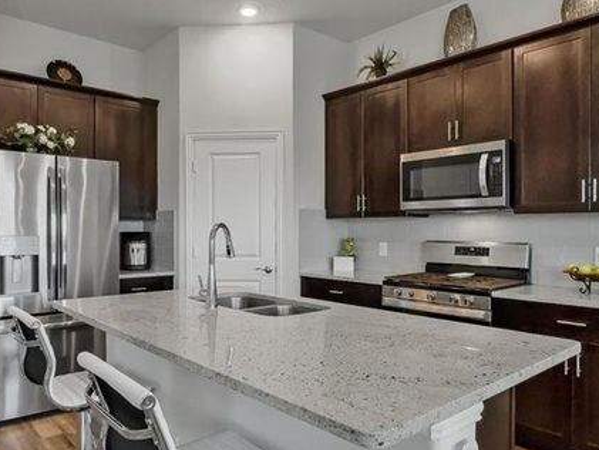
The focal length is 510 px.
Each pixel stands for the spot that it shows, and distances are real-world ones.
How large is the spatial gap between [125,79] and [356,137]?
2.27 m

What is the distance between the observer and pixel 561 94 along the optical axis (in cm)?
303

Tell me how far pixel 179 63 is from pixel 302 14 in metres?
1.08

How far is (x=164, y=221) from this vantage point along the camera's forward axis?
14.5 feet

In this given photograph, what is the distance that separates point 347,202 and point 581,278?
1.78 metres

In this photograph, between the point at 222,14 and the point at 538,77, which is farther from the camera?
the point at 222,14

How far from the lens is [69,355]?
3.34m

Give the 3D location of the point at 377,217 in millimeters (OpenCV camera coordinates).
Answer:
(600, -65, 4093)

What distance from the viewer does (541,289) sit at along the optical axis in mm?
3176

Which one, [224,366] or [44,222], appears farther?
[44,222]

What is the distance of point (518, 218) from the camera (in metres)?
3.53

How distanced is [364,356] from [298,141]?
3.04 m

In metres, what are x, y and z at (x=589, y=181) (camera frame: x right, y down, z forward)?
(1.57, -0.24, 2.93)

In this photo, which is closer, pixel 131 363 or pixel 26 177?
pixel 131 363

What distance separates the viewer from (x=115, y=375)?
1.15 meters

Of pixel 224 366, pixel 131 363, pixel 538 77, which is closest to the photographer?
pixel 224 366

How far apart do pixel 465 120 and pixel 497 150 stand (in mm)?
341

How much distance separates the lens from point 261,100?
4.15 m

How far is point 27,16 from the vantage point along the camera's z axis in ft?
12.9

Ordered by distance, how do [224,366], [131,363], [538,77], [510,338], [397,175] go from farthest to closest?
[397,175], [538,77], [131,363], [510,338], [224,366]

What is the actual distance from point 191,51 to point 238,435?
3.45 meters

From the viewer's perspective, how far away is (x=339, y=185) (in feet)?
14.1

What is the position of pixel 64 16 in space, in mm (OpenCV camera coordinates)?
(-1913, -1691, 3938)
